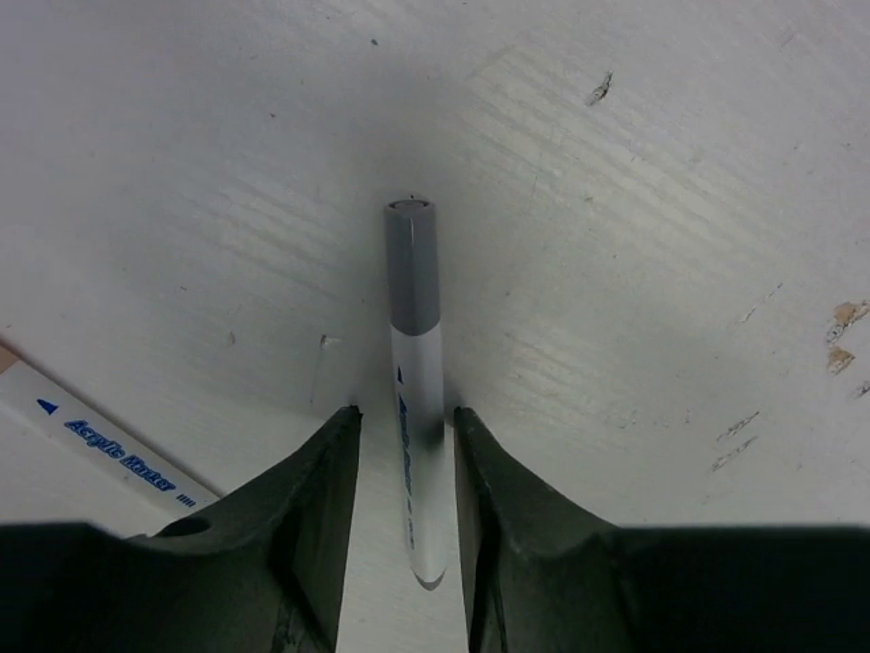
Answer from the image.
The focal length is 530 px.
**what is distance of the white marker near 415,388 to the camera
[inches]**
5.5

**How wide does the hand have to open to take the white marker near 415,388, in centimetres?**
1.3

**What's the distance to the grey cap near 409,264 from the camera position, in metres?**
0.123

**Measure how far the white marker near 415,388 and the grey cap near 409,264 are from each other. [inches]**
1.4

